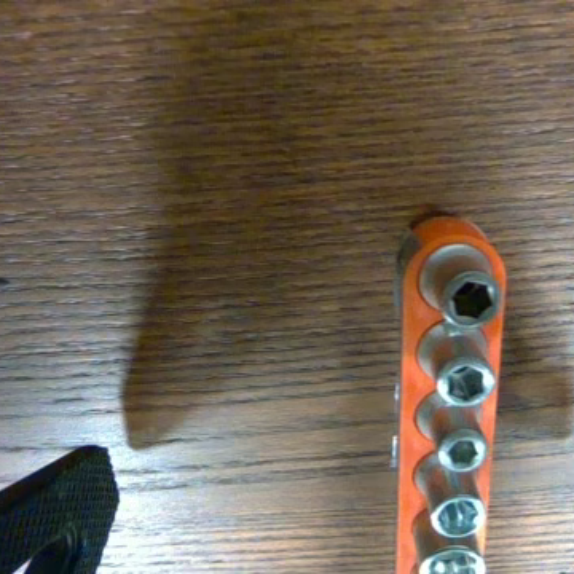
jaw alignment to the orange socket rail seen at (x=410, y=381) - right: 0.009 meters; up: 0.020 meters
